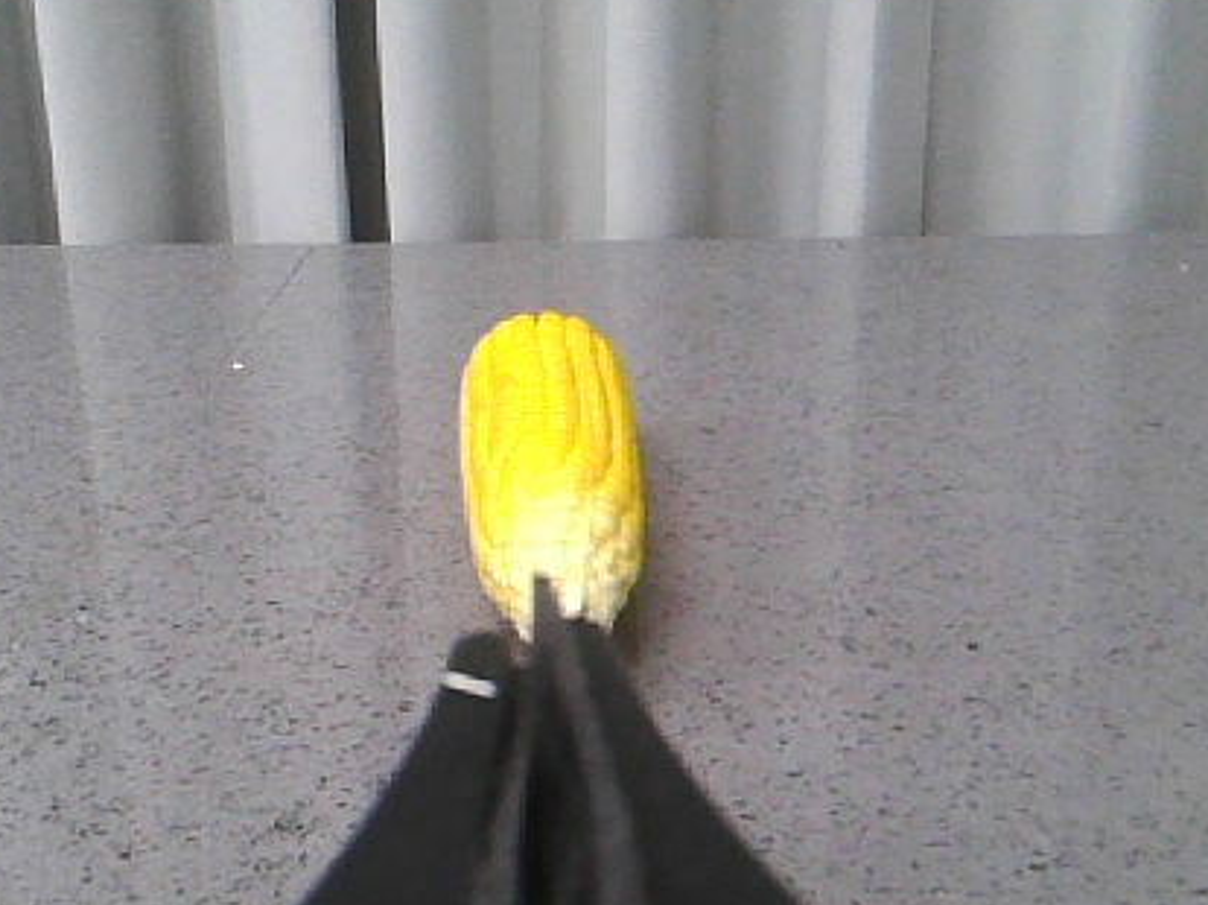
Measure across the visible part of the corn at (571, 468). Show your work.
True span ≈ 4.7 cm
Edge pixels: (463, 483), (642, 459)
Apparent span = √((642 − 463)² + (483 − 459)²) = 181 px
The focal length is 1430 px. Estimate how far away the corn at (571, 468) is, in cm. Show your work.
Distance from the camera = focal length × true span / apparent span = 1430 × 4.7 / 181 = 37.1 cm
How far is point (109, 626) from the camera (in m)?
0.37
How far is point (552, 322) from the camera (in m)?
0.45
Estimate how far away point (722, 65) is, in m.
0.72
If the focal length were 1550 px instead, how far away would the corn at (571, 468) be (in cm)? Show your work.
Distance from the camera = focal length × true span / apparent span = 1550 × 4.7 / 181 = 40.2 cm
